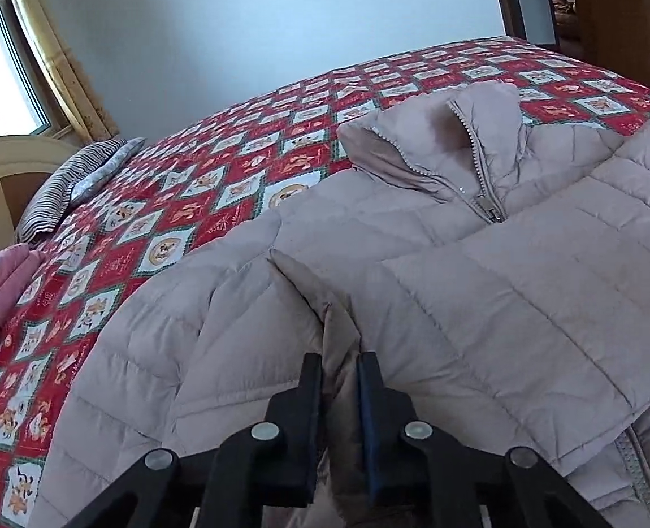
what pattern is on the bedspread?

Patchwork-style squares with small printed pictures

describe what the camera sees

A black two-finger gripper is at a fold of a light greyish-pink quilted jacket laid on a bed with a red and white patterned cover, with pillows and a window at the left.

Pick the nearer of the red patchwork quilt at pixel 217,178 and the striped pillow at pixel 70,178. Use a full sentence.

For the red patchwork quilt at pixel 217,178 versus the striped pillow at pixel 70,178, closer to the camera is the red patchwork quilt.

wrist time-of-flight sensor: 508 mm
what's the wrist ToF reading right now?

The wrist time-of-flight sensor reads 508 mm.

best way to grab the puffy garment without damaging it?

Pinch a fabric fold gently, avoiding the zipper

